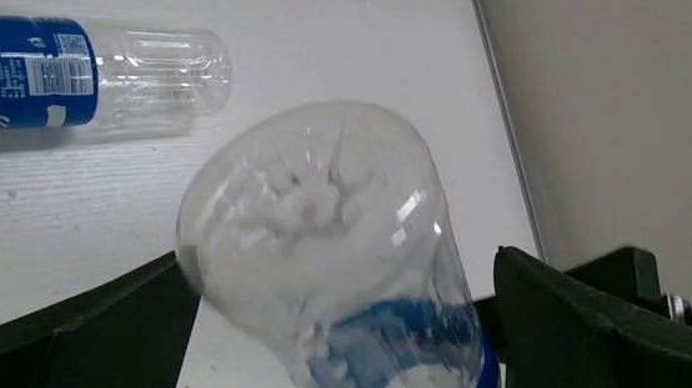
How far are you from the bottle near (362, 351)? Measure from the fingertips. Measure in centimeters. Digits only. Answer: 3.8
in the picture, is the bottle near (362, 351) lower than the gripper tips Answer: yes
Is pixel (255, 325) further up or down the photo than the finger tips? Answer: down
